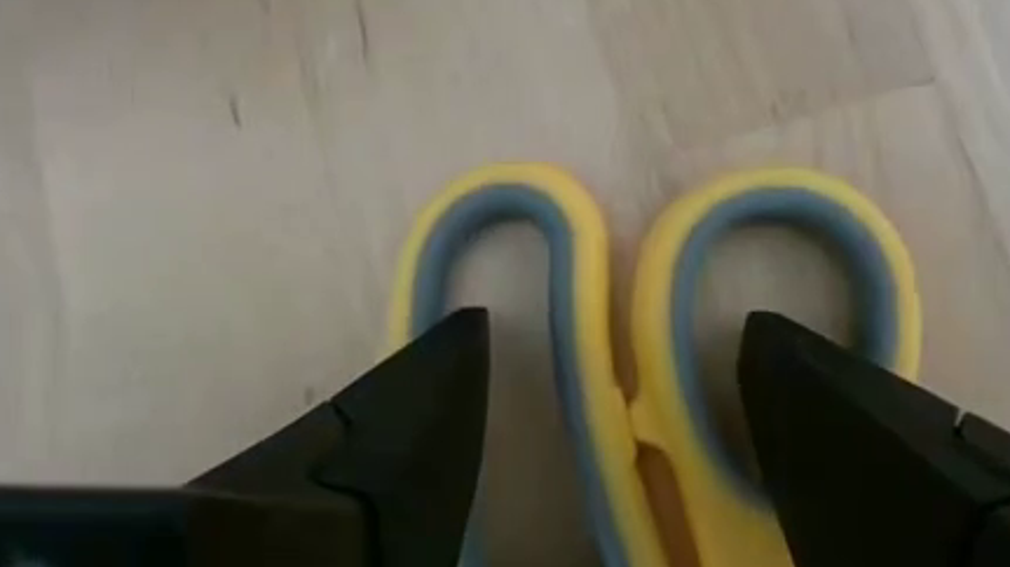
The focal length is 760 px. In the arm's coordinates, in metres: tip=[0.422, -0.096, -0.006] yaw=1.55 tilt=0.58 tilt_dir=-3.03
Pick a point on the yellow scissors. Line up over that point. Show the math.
Yellow scissors: at (507, 193)
Where the gripper would land: (602, 349)
Gap right in the image ≈ -0.012 m
Gap up in the image ≈ 0.021 m
Image right, in the arm's axes = (cos(yaw), sin(yaw)) = (cos(1.55), sin(1.55)) = (0.021, 1.000)
Image up, in the arm's axes = (-sin(yaw), cos(yaw)) = (-1.000, 0.021)
Move = gap right × image right + gap up × image up = -0.012 × (0.021, 1.000) + 0.021 × (-1.000, 0.021) = (-0.021, -0.012) m
Target = tip + move = (0.422, -0.096) + (-0.021, -0.012) = (0.401, -0.108) m
Distance to move = √((-0.021)² + (-0.012)²) = 0.024 m
Lined up before moving (within 0.02 m)? 0.024 ≥ 0.02, so no
